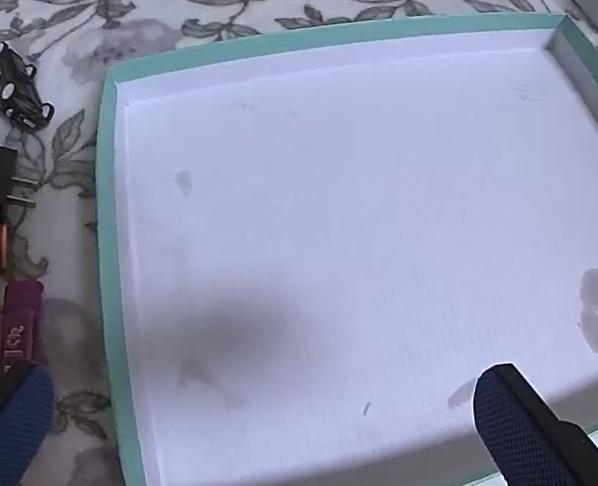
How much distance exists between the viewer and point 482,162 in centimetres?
25.8

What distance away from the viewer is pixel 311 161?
0.838 ft

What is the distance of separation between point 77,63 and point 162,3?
0.075 m

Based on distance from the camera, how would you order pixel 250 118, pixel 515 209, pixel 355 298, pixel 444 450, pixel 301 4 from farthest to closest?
pixel 301 4 → pixel 250 118 → pixel 515 209 → pixel 355 298 → pixel 444 450

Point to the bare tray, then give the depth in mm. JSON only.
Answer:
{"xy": [110, 214], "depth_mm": 216}

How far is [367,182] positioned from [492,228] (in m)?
0.067

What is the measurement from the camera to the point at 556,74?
29.3cm

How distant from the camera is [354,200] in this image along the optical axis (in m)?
0.246

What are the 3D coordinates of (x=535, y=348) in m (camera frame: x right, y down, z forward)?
(0.110, 0.050, 0.215)

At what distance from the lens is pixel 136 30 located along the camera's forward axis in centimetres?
30.2

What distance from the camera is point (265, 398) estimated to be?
0.205m

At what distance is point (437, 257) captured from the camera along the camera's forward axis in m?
0.234

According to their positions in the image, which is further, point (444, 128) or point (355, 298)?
point (444, 128)

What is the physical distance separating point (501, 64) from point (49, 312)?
297mm

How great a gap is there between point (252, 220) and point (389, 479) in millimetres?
133

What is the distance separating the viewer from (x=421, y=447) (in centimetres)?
19.7

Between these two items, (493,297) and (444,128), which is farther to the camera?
(444,128)

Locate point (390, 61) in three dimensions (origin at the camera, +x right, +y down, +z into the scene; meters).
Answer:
(0.056, -0.108, 0.288)
